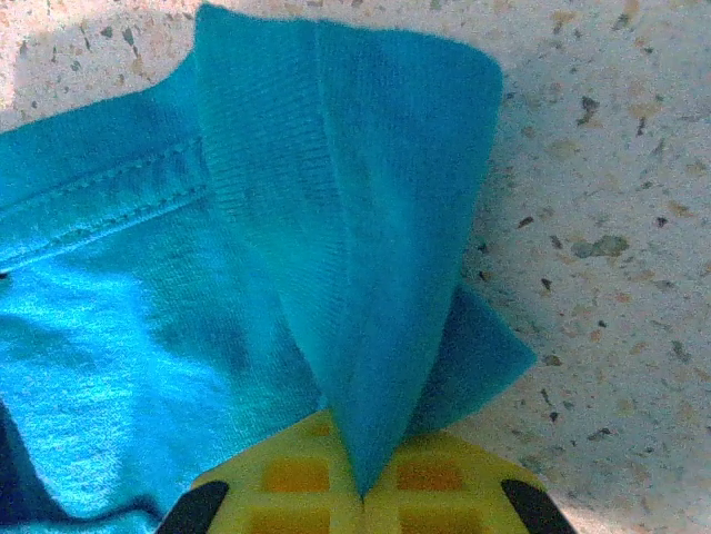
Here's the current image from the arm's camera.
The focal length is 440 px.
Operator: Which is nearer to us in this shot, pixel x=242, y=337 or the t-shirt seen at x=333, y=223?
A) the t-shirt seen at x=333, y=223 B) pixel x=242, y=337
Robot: A) the t-shirt seen at x=333, y=223
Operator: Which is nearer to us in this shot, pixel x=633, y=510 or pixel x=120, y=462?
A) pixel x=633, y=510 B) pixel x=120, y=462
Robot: A) pixel x=633, y=510
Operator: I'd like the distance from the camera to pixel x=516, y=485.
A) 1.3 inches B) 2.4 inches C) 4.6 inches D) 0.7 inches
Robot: B) 2.4 inches
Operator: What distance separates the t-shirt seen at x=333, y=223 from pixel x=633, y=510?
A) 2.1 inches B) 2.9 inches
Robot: B) 2.9 inches
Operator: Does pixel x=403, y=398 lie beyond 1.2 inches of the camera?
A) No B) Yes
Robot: B) Yes
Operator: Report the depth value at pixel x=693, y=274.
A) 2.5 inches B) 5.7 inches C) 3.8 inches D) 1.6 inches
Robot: A) 2.5 inches
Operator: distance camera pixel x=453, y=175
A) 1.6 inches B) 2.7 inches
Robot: B) 2.7 inches
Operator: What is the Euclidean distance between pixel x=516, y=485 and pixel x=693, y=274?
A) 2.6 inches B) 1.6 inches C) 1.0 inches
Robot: B) 1.6 inches
